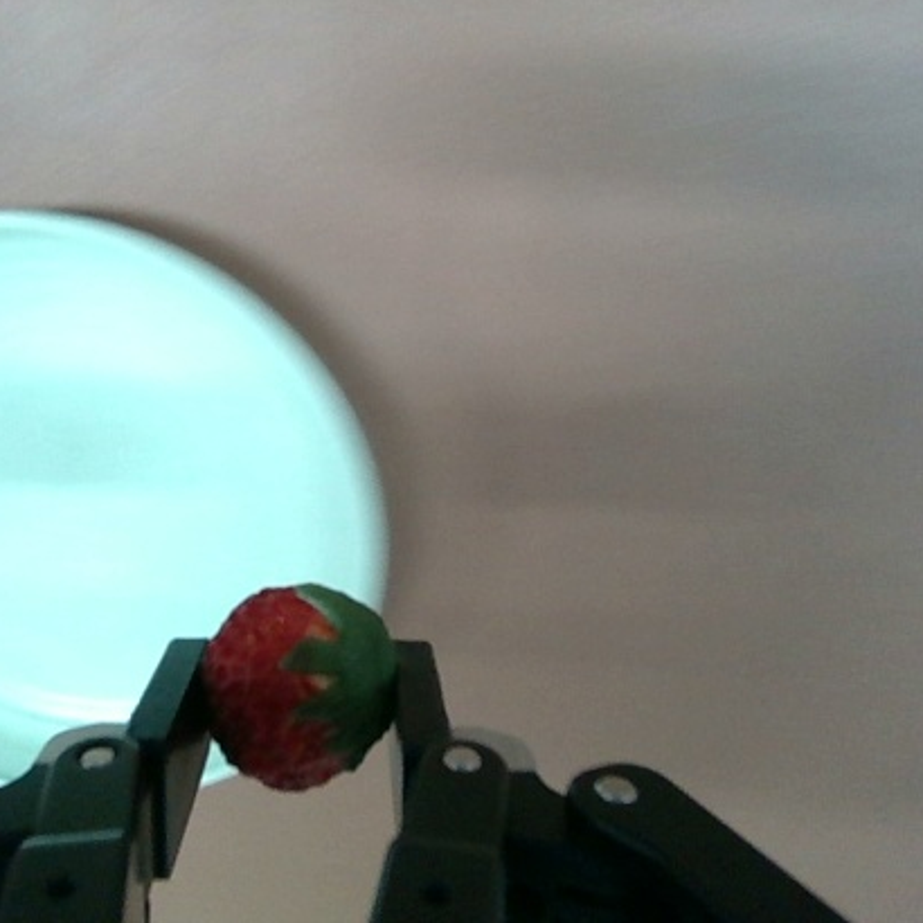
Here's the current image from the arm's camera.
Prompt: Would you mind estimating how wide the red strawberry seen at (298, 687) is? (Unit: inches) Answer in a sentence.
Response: Side to side, the width of the red strawberry seen at (298, 687) is about 1.2 in.

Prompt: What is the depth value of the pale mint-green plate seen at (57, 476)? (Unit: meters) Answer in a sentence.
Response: In this image, the depth of the pale mint-green plate seen at (57, 476) is roughly 0.278 m.

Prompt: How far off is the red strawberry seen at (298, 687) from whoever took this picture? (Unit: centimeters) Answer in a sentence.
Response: The estimated depth of the red strawberry seen at (298, 687) from the camera is 13.2 cm.

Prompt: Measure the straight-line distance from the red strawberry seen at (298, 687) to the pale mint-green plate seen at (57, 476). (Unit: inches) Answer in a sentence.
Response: The distance of the red strawberry seen at (298, 687) from the pale mint-green plate seen at (57, 476) is about 6.7 in.

